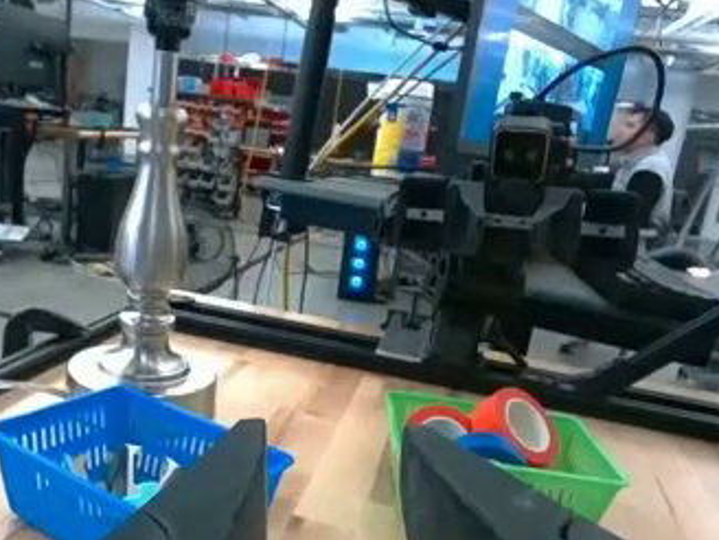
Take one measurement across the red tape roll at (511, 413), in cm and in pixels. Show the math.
True span ≈ 6.1 cm
Edge pixels: (482, 401), (558, 446)
Span in the image = √((558 - 482)² + (446 - 401)²) = 88 px
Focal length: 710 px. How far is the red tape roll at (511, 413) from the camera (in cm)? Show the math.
Depth = focal length × true span / span in the image = 710 × 6.1 / 88 = 49.2 cm
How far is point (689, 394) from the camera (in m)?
0.72
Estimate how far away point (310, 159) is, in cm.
121.8
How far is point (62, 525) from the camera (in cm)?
37.6
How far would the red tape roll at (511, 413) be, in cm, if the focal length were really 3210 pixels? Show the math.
Depth = focal length × true span / span in the image = 3210 × 6.1 / 88 = 222.5 cm
